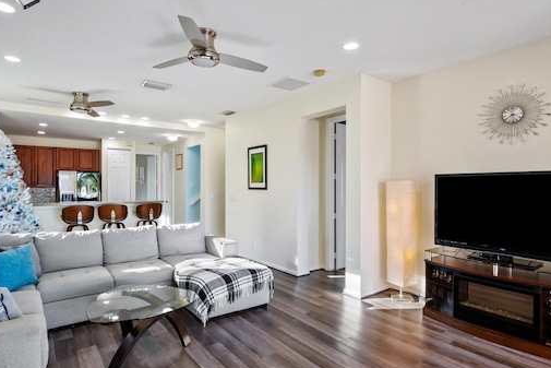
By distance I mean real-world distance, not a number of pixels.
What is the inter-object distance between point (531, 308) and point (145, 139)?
812 centimetres

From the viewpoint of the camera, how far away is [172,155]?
9195 millimetres

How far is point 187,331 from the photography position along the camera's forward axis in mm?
2823

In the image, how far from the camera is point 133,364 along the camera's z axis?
2.38 m

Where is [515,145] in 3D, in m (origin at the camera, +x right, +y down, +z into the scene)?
(2.27, -0.36, 3.20)

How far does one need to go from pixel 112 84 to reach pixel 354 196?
339 centimetres

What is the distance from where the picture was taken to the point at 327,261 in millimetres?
5174

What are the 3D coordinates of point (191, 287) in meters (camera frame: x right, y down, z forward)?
(-0.80, 0.98, 3.06)

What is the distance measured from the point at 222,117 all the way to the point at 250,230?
2.28 meters

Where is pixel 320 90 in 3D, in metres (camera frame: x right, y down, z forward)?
(0.59, -1.24, 4.44)

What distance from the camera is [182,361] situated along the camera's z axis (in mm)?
2424

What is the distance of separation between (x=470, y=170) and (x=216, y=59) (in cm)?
280

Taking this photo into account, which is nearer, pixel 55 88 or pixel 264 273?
pixel 264 273

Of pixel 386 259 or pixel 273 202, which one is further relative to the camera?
pixel 273 202

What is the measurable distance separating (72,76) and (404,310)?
467cm

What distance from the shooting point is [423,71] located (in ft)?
12.7

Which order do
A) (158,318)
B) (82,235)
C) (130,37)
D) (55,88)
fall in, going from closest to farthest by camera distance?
1. (158,318)
2. (130,37)
3. (82,235)
4. (55,88)

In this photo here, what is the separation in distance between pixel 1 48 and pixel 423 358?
4.64m

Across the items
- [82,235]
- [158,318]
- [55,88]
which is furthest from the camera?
[55,88]

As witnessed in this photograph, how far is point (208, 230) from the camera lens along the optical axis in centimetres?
732

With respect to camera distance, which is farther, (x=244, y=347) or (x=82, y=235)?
(x=82, y=235)

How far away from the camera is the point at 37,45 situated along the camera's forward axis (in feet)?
9.97

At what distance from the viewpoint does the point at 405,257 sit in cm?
378
